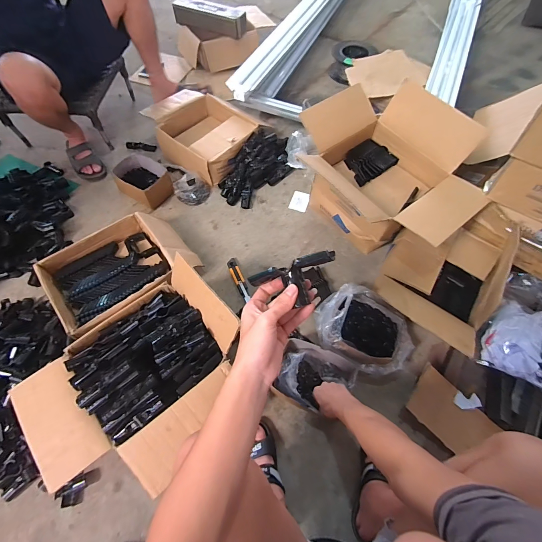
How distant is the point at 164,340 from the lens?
73.0 centimetres

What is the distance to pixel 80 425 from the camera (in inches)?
27.49

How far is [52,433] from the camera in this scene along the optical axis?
67.5 centimetres

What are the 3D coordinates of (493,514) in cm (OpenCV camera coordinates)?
(21.6, 23.6, 29.1)

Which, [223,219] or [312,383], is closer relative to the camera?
[312,383]

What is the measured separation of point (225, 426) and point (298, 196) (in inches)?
39.14

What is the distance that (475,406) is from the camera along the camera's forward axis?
809mm

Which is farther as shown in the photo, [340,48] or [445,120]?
[340,48]

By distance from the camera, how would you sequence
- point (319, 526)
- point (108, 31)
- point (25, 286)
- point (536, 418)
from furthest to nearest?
1. point (108, 31)
2. point (25, 286)
3. point (536, 418)
4. point (319, 526)

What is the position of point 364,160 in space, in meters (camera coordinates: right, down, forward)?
(0.320, -0.379, 1.033)

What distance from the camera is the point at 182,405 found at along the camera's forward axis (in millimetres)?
712

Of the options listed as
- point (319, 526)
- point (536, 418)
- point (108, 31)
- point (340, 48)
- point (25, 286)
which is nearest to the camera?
point (319, 526)

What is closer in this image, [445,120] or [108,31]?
[445,120]

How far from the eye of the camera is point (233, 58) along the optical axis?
152.4cm

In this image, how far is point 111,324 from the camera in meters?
0.813

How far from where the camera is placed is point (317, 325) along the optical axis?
915 mm

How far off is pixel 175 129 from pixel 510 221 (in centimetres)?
125.1

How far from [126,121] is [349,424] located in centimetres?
152.9

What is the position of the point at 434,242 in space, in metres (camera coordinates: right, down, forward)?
(0.432, -0.076, 0.795)

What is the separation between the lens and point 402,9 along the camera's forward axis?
1.941 metres

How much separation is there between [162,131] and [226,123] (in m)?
0.258

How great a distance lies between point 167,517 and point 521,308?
101.6cm

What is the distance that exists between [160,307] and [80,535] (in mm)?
546
